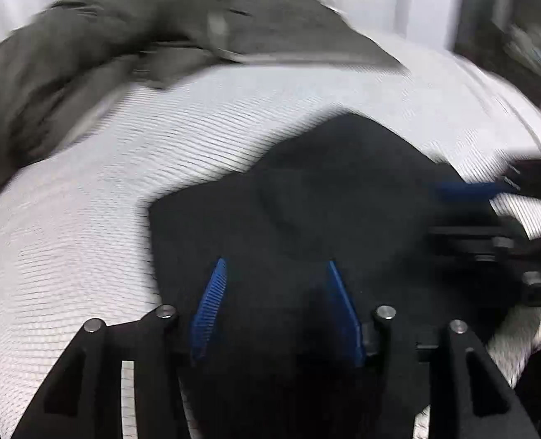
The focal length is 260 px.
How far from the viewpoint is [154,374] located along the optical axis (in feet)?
0.18

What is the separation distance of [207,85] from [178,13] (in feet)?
0.85

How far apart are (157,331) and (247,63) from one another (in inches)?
24.14

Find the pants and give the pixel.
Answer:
(345, 185)

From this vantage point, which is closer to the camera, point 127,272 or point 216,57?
point 127,272

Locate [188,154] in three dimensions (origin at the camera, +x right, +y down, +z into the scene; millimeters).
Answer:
(-106, -82, 304)

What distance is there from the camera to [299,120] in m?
0.35

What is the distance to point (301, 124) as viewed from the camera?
34.2 centimetres

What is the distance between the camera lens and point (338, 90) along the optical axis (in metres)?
0.42

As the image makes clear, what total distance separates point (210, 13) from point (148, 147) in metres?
0.48

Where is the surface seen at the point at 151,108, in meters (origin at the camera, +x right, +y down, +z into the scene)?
(-0.225, -0.204, 0.403)

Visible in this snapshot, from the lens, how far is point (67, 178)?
292 mm

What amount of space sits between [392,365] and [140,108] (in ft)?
1.71

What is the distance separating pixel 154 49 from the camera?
1.580 ft

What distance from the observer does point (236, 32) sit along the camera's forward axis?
1.801 feet

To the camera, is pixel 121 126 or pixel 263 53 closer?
pixel 121 126

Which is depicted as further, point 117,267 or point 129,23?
point 129,23

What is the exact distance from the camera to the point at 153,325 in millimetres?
78
